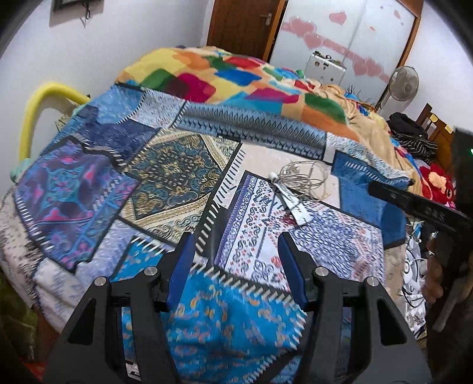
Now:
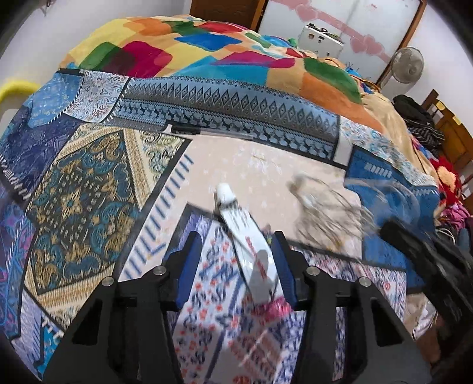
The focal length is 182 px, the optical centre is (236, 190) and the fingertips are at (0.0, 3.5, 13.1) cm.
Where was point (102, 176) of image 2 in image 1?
[192, 156]
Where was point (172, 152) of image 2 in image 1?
[233, 148]
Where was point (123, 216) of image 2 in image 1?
[212, 173]
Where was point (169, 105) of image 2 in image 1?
[220, 123]
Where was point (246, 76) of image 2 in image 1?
[269, 108]
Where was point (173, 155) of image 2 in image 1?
[234, 149]
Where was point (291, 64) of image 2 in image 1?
[296, 100]
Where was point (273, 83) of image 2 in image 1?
[284, 113]
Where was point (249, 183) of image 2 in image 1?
[274, 164]
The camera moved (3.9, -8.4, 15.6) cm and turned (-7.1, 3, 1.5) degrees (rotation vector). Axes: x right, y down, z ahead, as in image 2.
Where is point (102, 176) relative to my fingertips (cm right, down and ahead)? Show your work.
In image 1: (192, 156)
Lens distortion: too large to triangulate
Depth: about 15.0 cm
Right of the camera: about -13.9 cm
Down from the camera: about -1.5 cm
From the fingertips = (right, down, depth) - fingertips = (-13.9, -1.5, 15.0) - (0.0, 3.5, 13.1) = (-13.9, -5.0, 1.9) cm
Between the fingers? no
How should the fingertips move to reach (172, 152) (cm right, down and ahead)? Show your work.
In image 1: (233, 148)
Lens distortion: small
Corrected for the turn = (233, 148) rotated by (7.1, -3, -1.5) degrees = (222, 124)
Parallax in x = 222 - 172 = 50 px
Pixels from centre = 222 - 236 = -14 px
Depth = (focal length * move right - pixels from centre * move ahead) / parallax = (182 * 3.9 - (-14) * 15.6) / 50 = (709.8 - (-218.4)) / 50 = 928.2 / 50 = 18.6 cm
Right of the camera: about -7.0 cm
Down from the camera: about -4.1 cm
From the fingertips = (right, down, depth) - fingertips = (-7.0, -4.1, 18.6) - (0.0, 3.5, 13.1) = (-7.0, -7.6, 5.5) cm
Between the fingers? no
